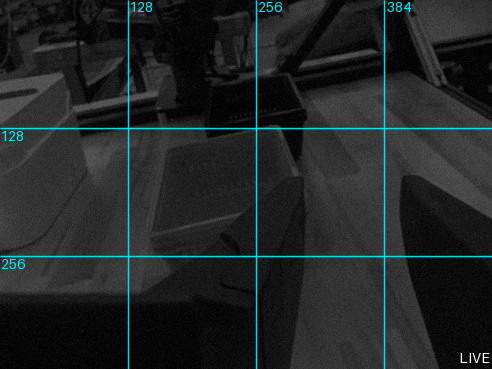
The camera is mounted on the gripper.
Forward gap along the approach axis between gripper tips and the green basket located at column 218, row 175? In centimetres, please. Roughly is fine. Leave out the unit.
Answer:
32
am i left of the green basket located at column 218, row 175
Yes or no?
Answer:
no
